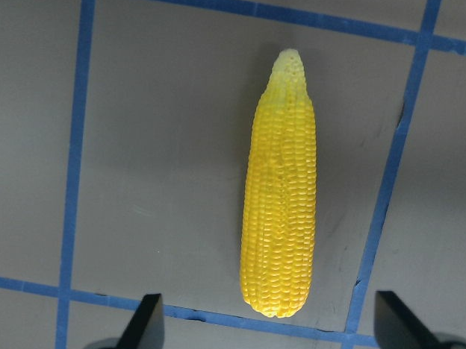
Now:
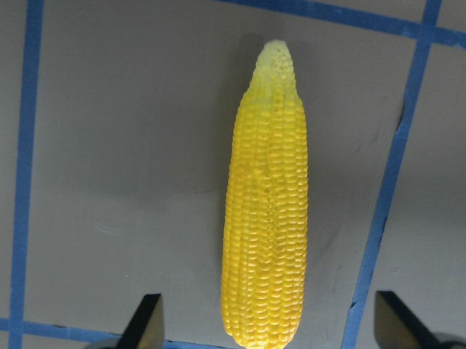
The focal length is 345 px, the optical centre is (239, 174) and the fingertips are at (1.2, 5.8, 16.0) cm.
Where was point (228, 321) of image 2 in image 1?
[246, 289]
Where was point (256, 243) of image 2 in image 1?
[271, 222]
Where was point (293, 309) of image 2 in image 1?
[302, 280]
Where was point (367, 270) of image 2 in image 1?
[370, 251]
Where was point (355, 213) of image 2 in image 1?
[360, 200]
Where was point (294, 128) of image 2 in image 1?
[304, 124]
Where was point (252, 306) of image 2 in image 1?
[267, 276]
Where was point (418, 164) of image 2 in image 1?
[417, 157]
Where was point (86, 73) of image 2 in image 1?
[128, 76]
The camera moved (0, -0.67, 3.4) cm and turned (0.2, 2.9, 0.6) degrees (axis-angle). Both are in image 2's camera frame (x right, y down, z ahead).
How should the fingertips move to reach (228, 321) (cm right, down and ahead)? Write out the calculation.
Same point in image 1: (246, 289)
Lens distortion: small
Corrected for the turn = (246, 289) rotated by (-0.2, -2.9, -0.6) degrees = (230, 290)
Shift in y = 290 − 321 = -31 px
Pixels from centre = 290 − 174 = 116 px
Depth = (focal length × move down − pixels from centre × move ahead) / shift = (345 × (-0.67) − 116 × 3.4) / (-31) = (-231.15 − 394.4) / (-31) = -625.55 / (-31) = 20.2 cm
Right of the camera = (x − centre x) × depth / focal length = (228 − 239) × 20.2 / 345 = -0.6 cm
Down from the camera = (y − centre y) × depth / focal length = (321 − 174) × 20.2 / 345 = 8.6 cm
Offset = (right, down, depth) − fingertips = (-0.6, 8.6, 20.2) − (1.2, 5.8, 16.0) = (-1.8, 2.8, 4.2) cm
Between the fingers? no
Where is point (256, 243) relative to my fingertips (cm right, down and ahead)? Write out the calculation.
Same point in image 1: (271, 222)
Lens distortion: small
Corrected for the turn = (271, 222) rotated by (-0.2, -2.9, -0.6) degrees = (254, 223)
Shift in y = 223 − 243 = -20 px
Pixels from centre = 223 − 174 = 49 px
Depth = (focal length × move down − pixels from centre × move ahead) / shift = (345 × (-0.67) − 49 × 3.4) / (-20) = (-231.15 − 166.6) / (-20) = -397.75 / (-20) = 19.9 cm
Right of the camera = (x − centre x) × depth / focal length = (256 − 239) × 19.9 / 345 = 1.0 cm
Down from the camera = (y − centre y) × depth / focal length = (243 − 174) × 19.9 / 345 = 4.0 cm
Offset = (right, down, depth) − fingertips = (1.0, 4.0, 19.9) − (1.2, 5.8, 16.0) = (-0.2, -1.8, 3.9) cm
Between the fingers? no
